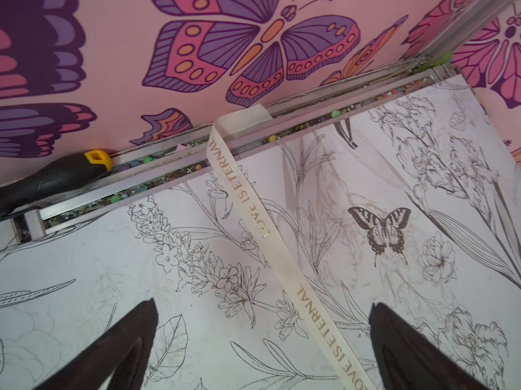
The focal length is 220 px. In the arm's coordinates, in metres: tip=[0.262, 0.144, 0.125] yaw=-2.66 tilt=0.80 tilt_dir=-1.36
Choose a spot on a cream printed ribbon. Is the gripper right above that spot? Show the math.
Cream printed ribbon: at (266, 232)
Spot straight below the gripper: (224, 288)
Error right in the picture ≈ 0.039 m
Error up in the picture ≈ 0.049 m
Picture right, in the arm's axes = (cos(yaw), sin(yaw)) = (cos(-2.66), sin(-2.66)) = (-0.886, -0.463)
Picture up, in the arm's axes = (-sin(yaw), cos(yaw)) = (0.463, -0.886)
Move = error right × picture right + error up × picture up = 0.039 × (-0.886, -0.463) + 0.049 × (0.463, -0.886) = (-0.012, -0.061) m
Target = tip + move = (0.262, 0.144) + (-0.012, -0.061) = (0.250, 0.083) m
Length of the move = √((-0.012)² + (-0.061)²) = 0.062 m
Lined up (within 0.02 m)? 0.062 ≥ 0.02, so no
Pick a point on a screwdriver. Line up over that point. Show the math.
Screwdriver: at (43, 182)
Spot straight below the gripper: (224, 288)
Error right in the picture ≈ -0.164 m
Error up in the picture ≈ 0.087 m
Picture right, in the arm's axes = (cos(yaw), sin(yaw)) = (cos(-2.66), sin(-2.66)) = (-0.886, -0.463)
Picture up, in the arm's axes = (-sin(yaw), cos(yaw)) = (0.463, -0.886)
Move = error right × picture right + error up × picture up = -0.164 × (-0.886, -0.463) + 0.087 × (0.463, -0.886) = (0.186, -0.001) m
Target = tip + move = (0.262, 0.144) + (0.186, -0.001) = (0.448, 0.143) m
Length of the move = √(0.186² + (-0.001)²) = 0.186 m
Already lined up (within 0.02 m)? 0.186 ≥ 0.02, so no
